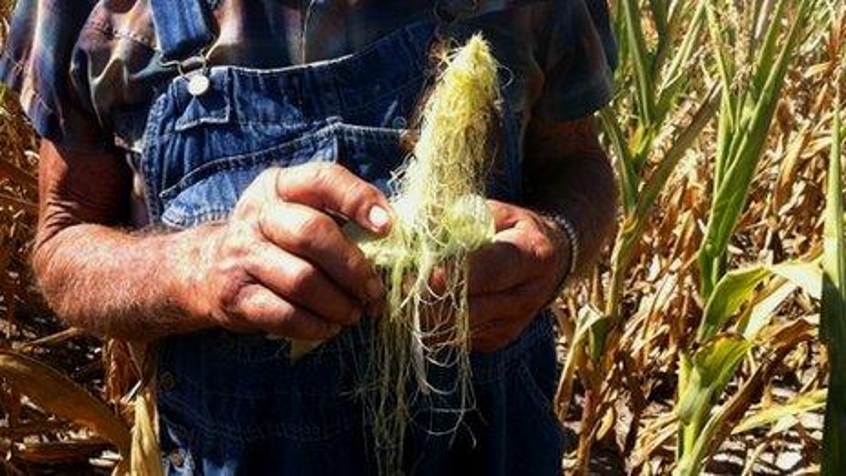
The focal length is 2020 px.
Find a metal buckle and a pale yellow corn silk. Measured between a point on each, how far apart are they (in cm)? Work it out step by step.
Metal buckle: at (194, 72), depth ≈ 109.0 cm
Pale yellow corn silk: at (431, 247), depth ≈ 100.2 cm
Offset across the image ≈ 15.9 cm
Depth offset = 109.0 − 100.2 = 8.8 cm
Distance = √(offset across the image² + depth offset²) = √(15.9² + 8.8²) = 18.2 cm
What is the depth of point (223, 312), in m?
1.010
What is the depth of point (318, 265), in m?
0.966
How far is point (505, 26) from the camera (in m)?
1.148
